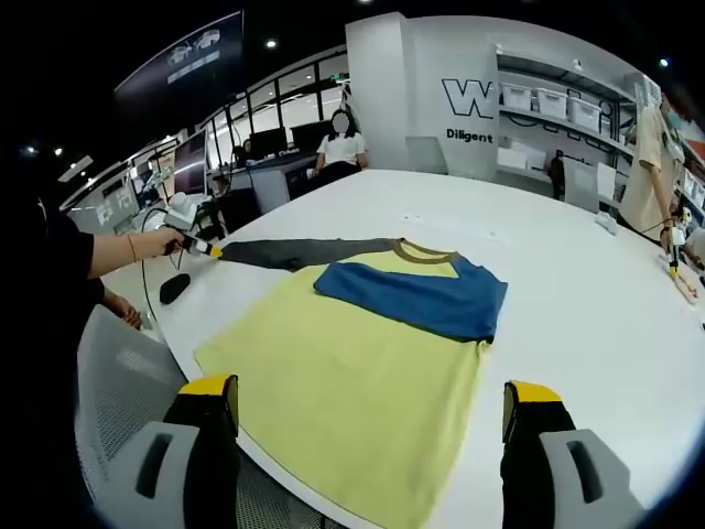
depth order the spot at [336, 248] vs the spot at [366, 384] - farther:
spot at [336, 248]
distance from camera to the spot at [542, 149] (inches):
65
viewer distance to the spot at [323, 201] (inches):
31
the spot at [291, 141] depth value (inches):
136
the spot at [518, 146] compared to the spot at [419, 240], nearer:
spot at [419, 240]
dist the spot at [518, 146] to the spot at [291, 141] (inches):
139
